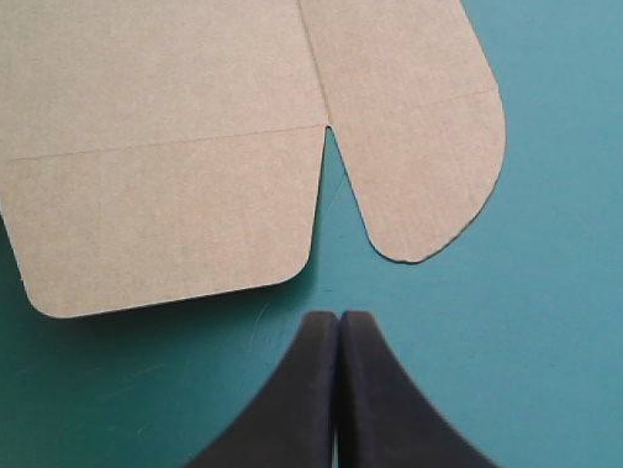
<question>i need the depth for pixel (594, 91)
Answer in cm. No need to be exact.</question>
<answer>34 centimeters.</answer>
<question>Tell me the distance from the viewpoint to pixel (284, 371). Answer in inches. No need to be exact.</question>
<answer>4 inches.</answer>
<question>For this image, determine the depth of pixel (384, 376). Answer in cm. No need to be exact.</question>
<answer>9 centimeters.</answer>
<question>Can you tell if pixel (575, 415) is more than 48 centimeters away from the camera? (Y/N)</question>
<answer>N.</answer>
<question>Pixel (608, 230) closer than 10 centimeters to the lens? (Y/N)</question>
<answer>N.</answer>
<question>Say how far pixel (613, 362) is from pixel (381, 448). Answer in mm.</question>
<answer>233 millimeters.</answer>
